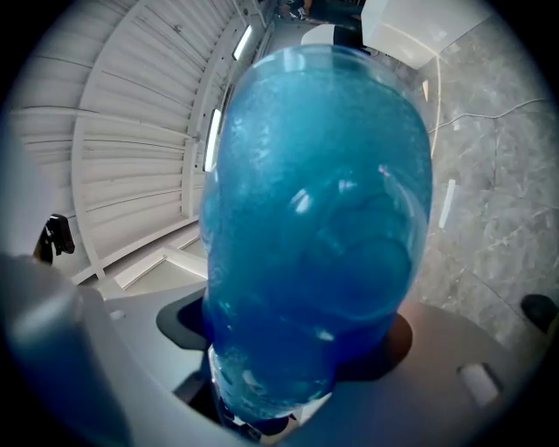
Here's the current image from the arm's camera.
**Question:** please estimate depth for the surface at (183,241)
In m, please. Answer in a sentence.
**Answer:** The depth is 1.95 metres.

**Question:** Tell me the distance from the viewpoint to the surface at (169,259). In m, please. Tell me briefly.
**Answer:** Somewhere near 1.55 metres.

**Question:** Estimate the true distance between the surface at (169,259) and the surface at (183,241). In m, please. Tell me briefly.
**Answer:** ~0.45 metres

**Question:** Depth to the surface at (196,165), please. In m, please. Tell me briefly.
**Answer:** Roughly 2.13 metres from the viewpoint.

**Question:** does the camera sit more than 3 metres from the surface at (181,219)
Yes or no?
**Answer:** no

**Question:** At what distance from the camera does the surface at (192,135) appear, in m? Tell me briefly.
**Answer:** Estimated at 1.72 metres.

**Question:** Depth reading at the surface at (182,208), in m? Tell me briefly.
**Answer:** Approximately 2.10 metres.

